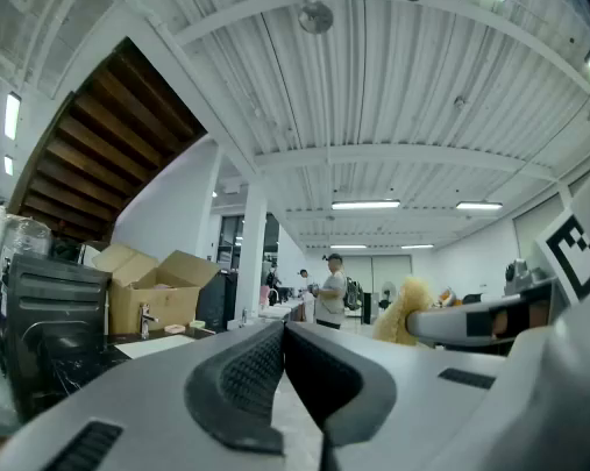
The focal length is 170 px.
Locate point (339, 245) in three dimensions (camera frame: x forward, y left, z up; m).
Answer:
(4.544, -1.154, -0.271)

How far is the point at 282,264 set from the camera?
14.990 ft

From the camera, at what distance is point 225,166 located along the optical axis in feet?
9.407

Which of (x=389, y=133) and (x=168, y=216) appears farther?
(x=389, y=133)

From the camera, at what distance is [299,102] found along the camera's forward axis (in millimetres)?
1512

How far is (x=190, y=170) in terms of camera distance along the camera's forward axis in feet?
5.557

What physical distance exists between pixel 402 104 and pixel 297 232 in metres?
3.536

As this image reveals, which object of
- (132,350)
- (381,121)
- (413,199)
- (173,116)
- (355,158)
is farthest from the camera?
(413,199)

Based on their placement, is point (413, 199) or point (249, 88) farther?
point (413, 199)

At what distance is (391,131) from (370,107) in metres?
0.466

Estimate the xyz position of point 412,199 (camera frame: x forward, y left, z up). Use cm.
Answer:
(327.3, -242.0, 74.1)

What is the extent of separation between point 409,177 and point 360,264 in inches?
118.99

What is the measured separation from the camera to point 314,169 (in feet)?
8.358

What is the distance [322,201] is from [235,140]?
2.211m

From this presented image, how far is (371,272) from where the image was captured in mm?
4948

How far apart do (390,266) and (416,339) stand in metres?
5.562

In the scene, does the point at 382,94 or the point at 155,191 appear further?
the point at 155,191

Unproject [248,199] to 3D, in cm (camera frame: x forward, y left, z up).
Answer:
(242.2, 65.9, 51.9)

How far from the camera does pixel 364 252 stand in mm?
4975

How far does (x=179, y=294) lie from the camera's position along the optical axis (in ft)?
3.026

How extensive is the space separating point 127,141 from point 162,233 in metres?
1.002

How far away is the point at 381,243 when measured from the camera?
175.25 inches

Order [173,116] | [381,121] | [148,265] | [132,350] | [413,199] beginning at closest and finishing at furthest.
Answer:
[132,350] < [148,265] < [173,116] < [381,121] < [413,199]
